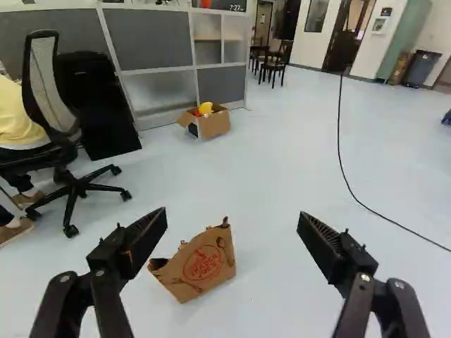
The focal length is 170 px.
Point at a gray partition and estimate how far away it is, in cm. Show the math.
Position in the image: (148, 39)
Opposite edges: (112, 40), (189, 35)
Size in pixels = sqrt((189 - 112)^2 + (40 - 35)^2) = 77 px
Real size: about 74.4 cm
Distance from the camera = focal length * real size / size in pixels = 170 * 74.4 / 77 = 164.3 cm
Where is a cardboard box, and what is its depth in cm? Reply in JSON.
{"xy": [215, 124], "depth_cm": 196.8}
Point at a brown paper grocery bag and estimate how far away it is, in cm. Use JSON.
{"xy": [201, 267], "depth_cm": 77.2}
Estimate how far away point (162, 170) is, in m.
1.57
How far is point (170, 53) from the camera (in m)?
1.78
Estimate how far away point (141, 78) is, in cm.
182.8
